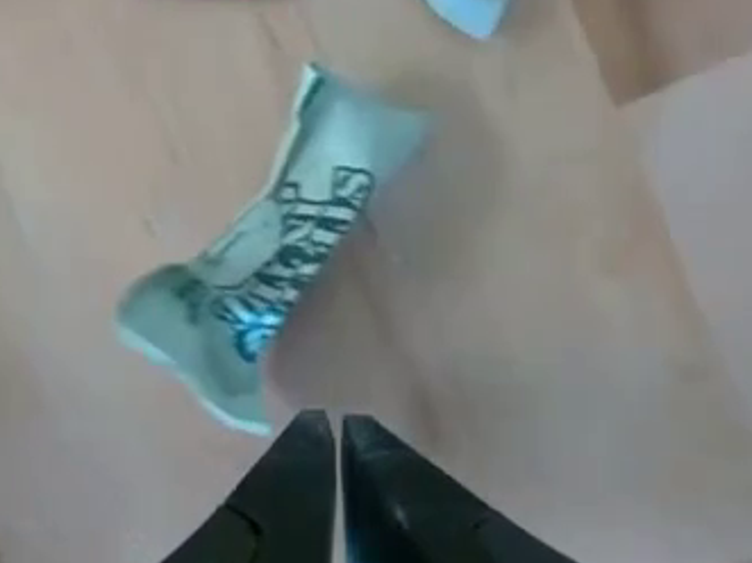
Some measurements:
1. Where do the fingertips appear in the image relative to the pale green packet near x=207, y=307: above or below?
below
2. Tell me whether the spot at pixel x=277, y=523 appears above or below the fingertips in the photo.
below
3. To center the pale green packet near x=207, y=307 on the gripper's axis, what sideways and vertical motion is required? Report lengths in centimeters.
2.0 centimeters to the left / 2.1 centimeters up
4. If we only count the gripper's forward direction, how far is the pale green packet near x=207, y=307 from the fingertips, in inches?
0.3 inches
